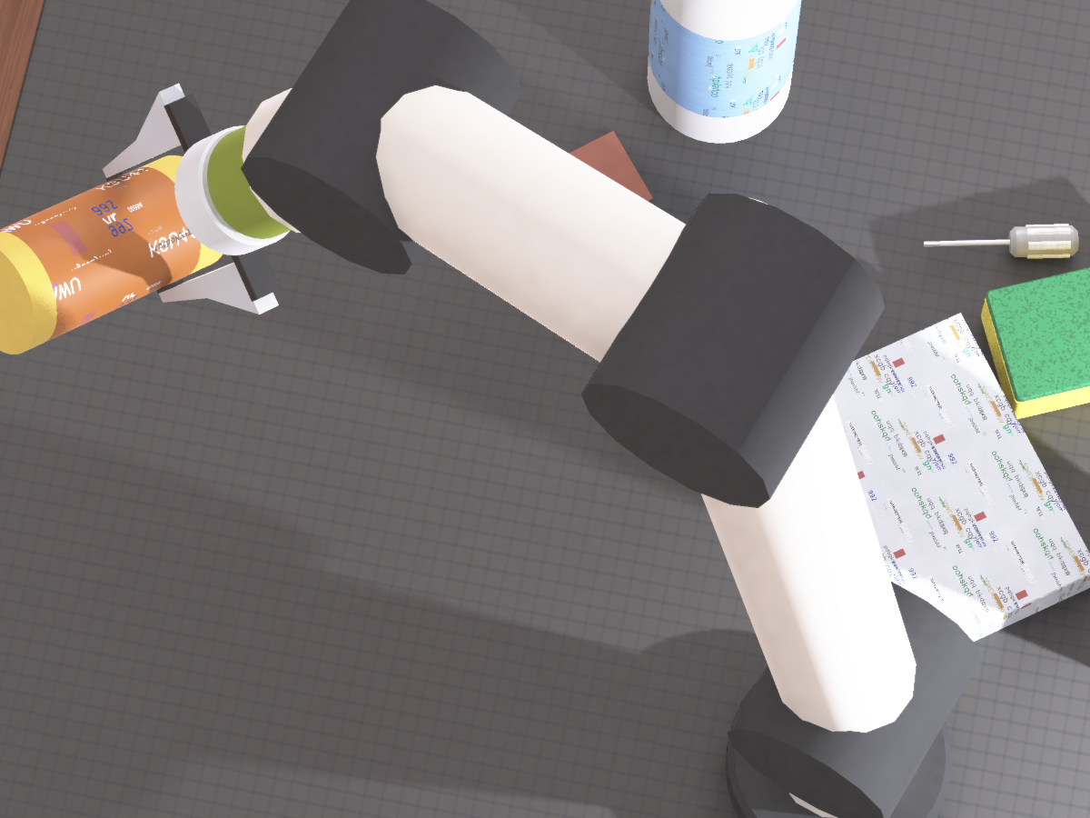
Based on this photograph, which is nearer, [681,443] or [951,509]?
[681,443]

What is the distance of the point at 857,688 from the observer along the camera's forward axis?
2268 mm

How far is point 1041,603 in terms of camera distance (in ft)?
8.333

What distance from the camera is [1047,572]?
2532mm

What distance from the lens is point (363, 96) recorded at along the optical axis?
6.932ft

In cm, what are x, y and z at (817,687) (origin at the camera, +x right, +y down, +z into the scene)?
(14.2, 14.4, 226.0)

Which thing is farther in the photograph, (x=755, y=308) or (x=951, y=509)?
(x=951, y=509)

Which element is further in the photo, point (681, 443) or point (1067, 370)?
point (1067, 370)

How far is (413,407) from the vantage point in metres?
2.600

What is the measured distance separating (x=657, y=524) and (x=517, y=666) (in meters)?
0.120

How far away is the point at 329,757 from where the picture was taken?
253.1 cm

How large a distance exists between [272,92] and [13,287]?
0.429 metres

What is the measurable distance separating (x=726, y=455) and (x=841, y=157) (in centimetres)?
73.7

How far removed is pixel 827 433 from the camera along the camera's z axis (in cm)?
203.0

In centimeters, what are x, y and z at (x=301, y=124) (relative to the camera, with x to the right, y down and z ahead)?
(-11.8, -13.8, 211.6)

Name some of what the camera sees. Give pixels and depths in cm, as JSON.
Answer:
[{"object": "box", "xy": [956, 483], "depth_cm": 255.0}]

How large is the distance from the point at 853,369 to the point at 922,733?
30.4 cm

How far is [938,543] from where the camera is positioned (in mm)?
2538
